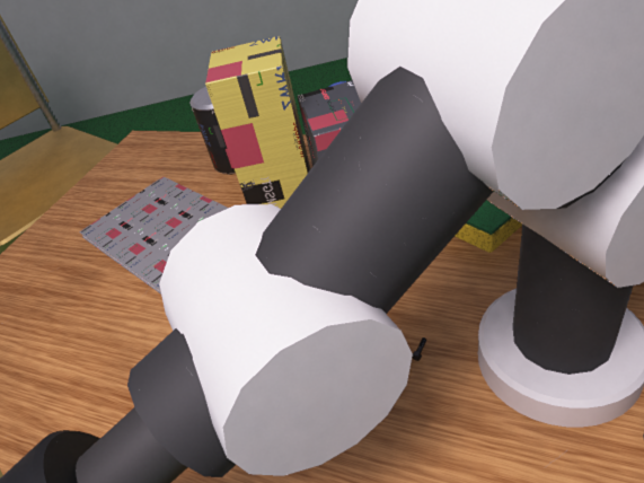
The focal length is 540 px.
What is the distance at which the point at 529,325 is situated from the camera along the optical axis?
400mm

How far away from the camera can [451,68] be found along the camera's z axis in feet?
0.688

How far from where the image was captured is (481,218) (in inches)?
22.22

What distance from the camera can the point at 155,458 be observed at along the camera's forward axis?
10.15 inches

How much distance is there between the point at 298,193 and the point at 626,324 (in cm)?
32.2

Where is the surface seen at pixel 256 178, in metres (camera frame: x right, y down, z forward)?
(-0.066, -0.063, 0.543)

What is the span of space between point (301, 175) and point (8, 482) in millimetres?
370

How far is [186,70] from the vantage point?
2.726 m

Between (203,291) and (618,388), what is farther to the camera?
(618,388)

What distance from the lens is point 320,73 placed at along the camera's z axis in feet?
8.833

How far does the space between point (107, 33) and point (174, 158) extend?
2.075 meters

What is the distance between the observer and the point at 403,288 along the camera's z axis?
252mm

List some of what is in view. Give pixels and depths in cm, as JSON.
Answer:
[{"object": "book", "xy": [150, 227], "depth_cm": 70.2}, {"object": "box", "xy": [258, 120], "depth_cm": 50.3}]

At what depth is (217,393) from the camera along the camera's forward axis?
22.5 cm

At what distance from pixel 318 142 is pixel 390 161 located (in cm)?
26.5

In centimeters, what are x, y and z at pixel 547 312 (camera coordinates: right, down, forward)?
(15.7, 4.9, 37.7)
